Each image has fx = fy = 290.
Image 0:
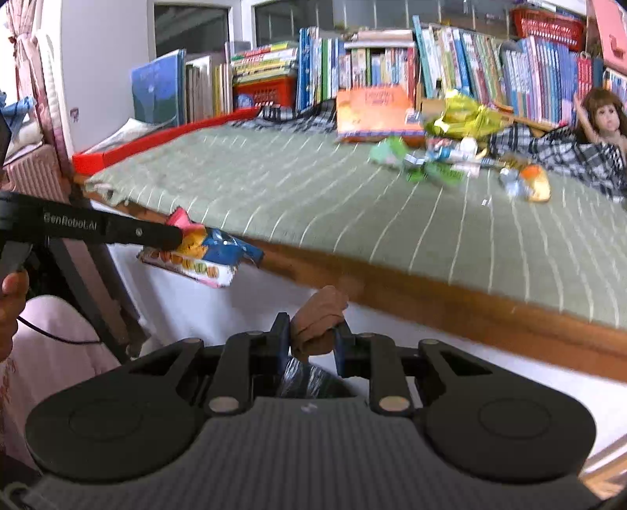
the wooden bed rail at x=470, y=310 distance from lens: 7.0 inches
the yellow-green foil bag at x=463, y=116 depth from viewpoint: 14.8 inches
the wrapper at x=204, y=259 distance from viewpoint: 8.3 inches
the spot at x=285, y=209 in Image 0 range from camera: 10.6 inches
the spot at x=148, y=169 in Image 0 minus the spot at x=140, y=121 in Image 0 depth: -10.0 inches
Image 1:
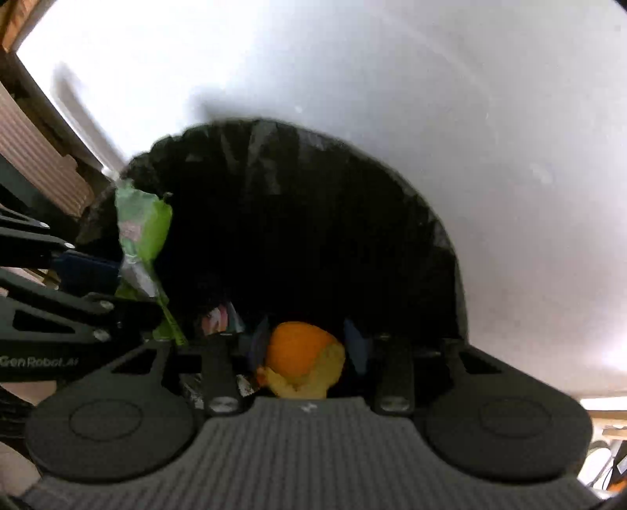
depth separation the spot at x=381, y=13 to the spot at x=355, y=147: 3.0 inches
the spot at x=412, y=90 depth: 4.1 inches
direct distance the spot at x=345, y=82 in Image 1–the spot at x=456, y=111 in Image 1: 2.1 inches
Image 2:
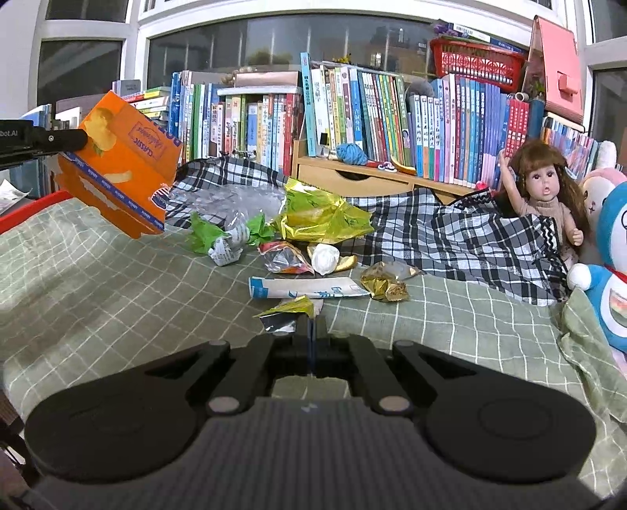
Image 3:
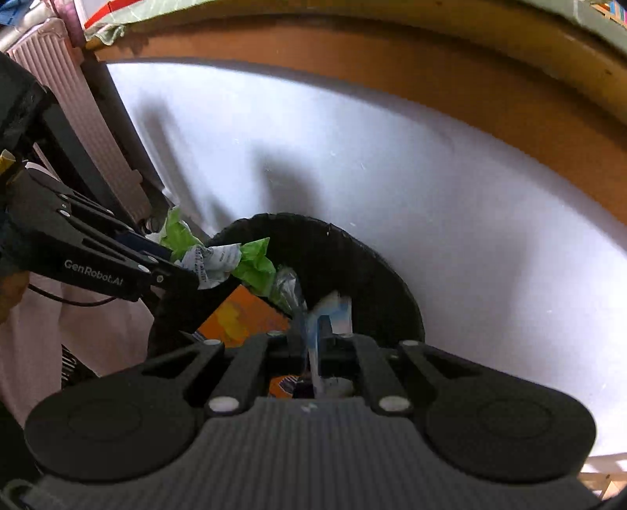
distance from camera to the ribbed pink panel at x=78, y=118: 19.5 inches
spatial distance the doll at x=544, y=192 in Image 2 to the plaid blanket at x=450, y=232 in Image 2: 7.9 inches
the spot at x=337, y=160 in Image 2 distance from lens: 24.0 inches
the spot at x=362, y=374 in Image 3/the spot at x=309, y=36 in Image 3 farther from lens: the spot at x=309, y=36 in Image 3
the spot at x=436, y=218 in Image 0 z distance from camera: 9.7 inches
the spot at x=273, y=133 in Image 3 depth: 10.6 inches
